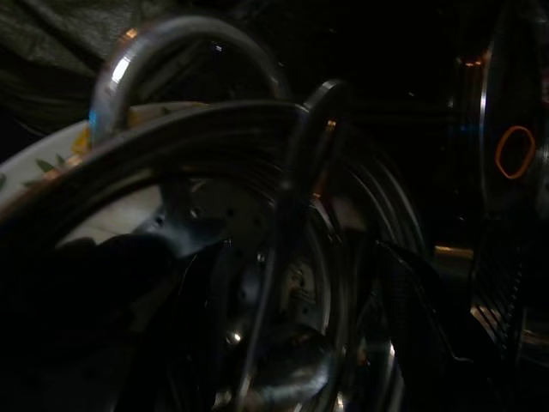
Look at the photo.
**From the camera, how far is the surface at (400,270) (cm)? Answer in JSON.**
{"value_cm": 9.1}

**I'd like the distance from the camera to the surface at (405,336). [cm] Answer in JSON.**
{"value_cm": 8.8}

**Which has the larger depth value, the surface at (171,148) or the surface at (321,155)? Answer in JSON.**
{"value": "surface at (321,155)"}

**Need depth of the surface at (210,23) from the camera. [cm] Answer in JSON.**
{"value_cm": 11.2}

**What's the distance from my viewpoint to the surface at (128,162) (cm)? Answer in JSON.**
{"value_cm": 9.9}

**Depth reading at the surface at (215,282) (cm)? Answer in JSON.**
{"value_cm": 8.9}

